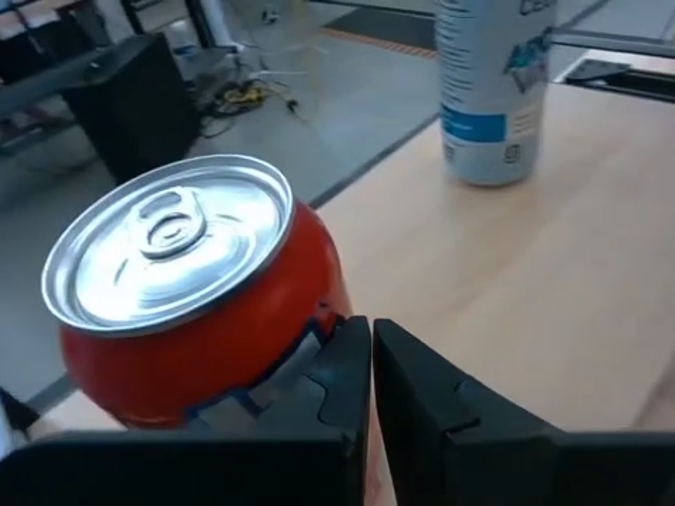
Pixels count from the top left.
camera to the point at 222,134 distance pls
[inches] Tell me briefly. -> Close to 100.8 in.
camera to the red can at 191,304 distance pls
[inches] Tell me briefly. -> Close to 3.6 in.
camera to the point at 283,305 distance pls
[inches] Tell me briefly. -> Close to 4.0 in.
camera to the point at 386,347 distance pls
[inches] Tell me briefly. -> Close to 3.4 in.
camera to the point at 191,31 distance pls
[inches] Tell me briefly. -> Close to 125.9 in.
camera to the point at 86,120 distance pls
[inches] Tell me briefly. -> Close to 78.7 in.
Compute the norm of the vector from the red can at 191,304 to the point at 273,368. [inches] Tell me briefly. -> Just about 0.9 in.
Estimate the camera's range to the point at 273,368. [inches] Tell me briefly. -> Somewhere near 3.9 in.
